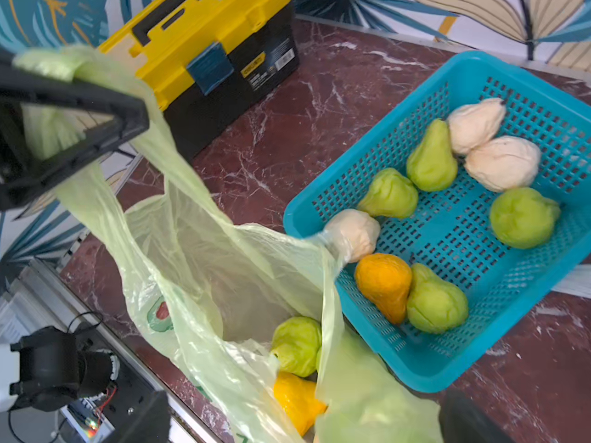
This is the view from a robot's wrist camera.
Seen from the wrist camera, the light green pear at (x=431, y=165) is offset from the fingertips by 17 cm right.
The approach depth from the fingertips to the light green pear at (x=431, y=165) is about 36 cm.
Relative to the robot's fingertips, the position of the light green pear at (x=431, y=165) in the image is higher.
